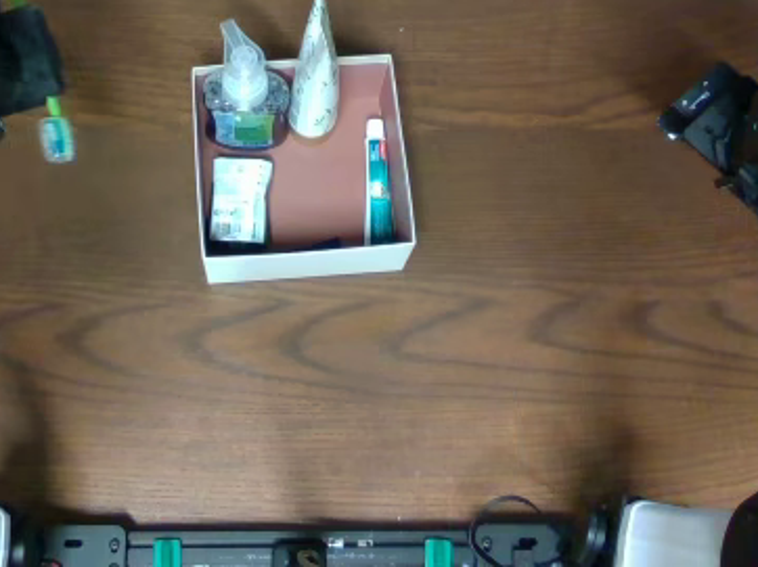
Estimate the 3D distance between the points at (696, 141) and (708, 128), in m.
0.013
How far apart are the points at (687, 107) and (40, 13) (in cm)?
49.2
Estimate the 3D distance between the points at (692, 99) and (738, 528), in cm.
36.2
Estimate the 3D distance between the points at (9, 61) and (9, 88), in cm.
2.0
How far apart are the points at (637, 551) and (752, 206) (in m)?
0.265
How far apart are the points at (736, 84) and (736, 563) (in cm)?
37.3
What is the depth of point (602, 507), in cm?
73.3
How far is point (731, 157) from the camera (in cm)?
68.6
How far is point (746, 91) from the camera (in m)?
0.709
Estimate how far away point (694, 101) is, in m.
0.737
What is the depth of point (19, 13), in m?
0.657
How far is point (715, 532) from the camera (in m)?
0.552
